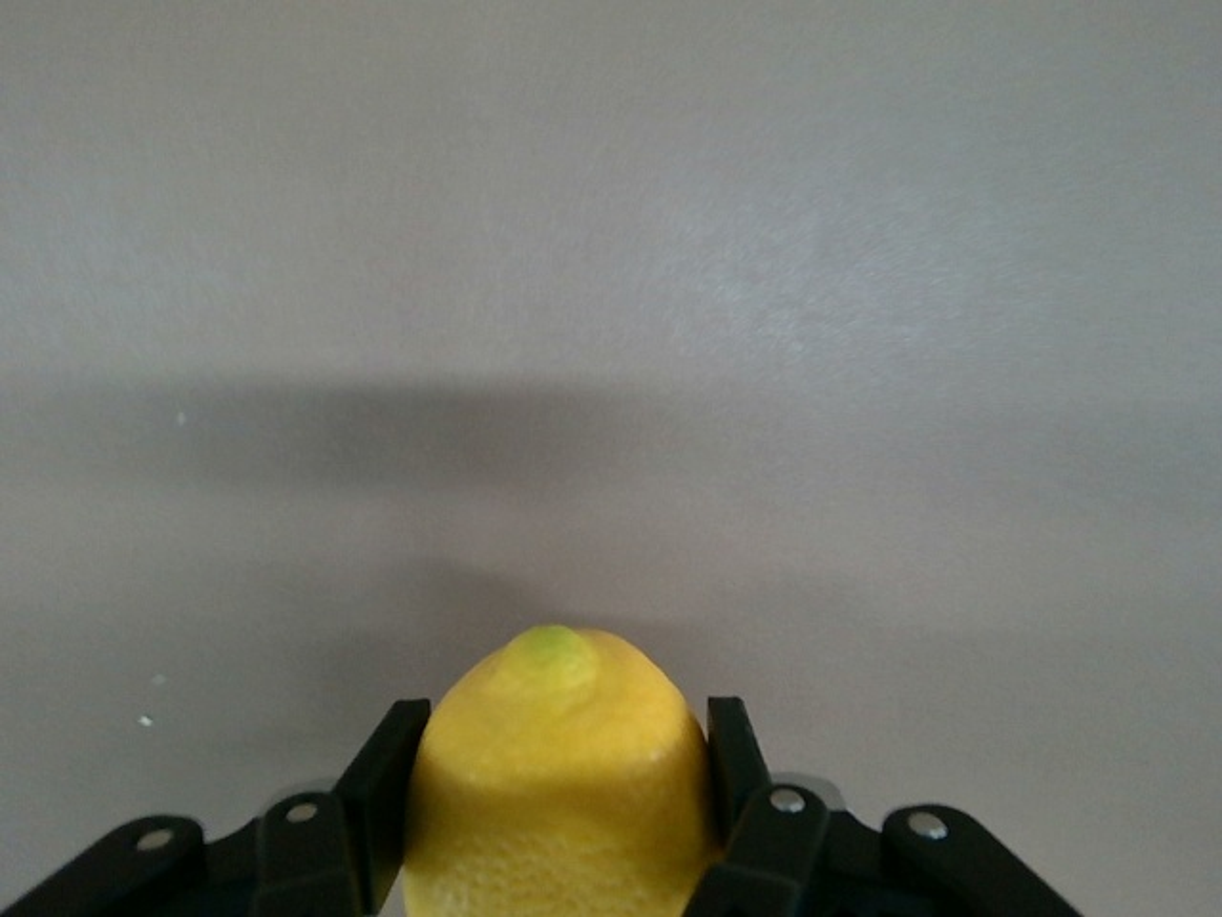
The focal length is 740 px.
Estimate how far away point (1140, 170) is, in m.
0.203
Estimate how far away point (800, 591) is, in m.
0.222
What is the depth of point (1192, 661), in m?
0.223
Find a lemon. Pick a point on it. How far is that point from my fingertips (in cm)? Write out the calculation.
Where the fingertips would meet: at (567, 730), depth ≈ 16.4 cm
Lemon: at (558, 793), depth ≈ 12.3 cm
Ahead = object depth - fingertip depth = 12.3 - 16.4 = -4.1 cm
Right of the fingertips ≈ 0.1 cm
Down from the fingertips ≈ -0.4 cm
Distance = sqrt(ahead^2 + right^2 + down^2) = sqrt((-4.1)^2 + 0.1^2 + (-0.4)^2) = 4.1 cm
